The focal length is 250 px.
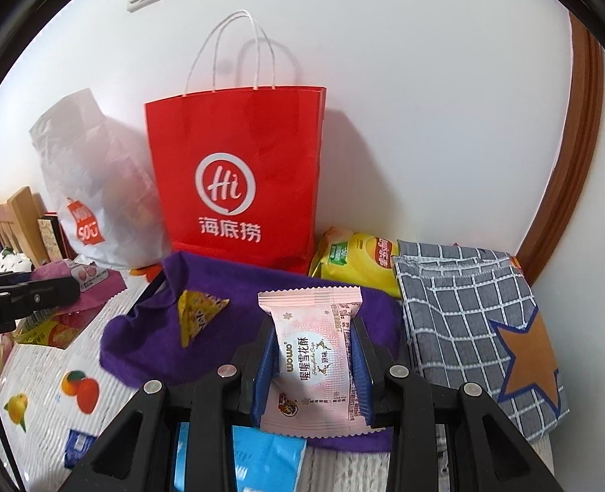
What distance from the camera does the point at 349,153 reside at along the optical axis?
35.9cm

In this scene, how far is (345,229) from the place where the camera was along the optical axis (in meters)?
0.42

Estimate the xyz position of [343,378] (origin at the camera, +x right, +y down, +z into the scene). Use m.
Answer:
(0.017, 0.056, 0.094)

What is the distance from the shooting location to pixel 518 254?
396mm

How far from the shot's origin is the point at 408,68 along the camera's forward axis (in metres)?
0.27

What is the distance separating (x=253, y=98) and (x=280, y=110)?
0.03 m

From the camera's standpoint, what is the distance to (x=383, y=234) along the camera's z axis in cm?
42.8

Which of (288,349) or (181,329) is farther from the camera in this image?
(181,329)

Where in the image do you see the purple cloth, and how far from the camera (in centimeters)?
[234,316], 31.3 centimeters

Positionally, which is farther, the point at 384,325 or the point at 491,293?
the point at 491,293

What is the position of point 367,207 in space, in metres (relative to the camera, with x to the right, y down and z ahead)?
(0.108, -0.064, 0.406)

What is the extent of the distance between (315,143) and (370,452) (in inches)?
12.42

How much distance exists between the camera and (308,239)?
1.044 feet

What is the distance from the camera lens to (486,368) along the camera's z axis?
0.746ft

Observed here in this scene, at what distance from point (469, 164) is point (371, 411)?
0.41 m

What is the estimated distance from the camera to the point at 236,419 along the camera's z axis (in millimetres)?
61

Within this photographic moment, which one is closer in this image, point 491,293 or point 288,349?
point 288,349

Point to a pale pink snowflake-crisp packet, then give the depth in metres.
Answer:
[314,357], 0.098 metres

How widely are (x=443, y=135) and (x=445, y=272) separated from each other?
21.3 centimetres
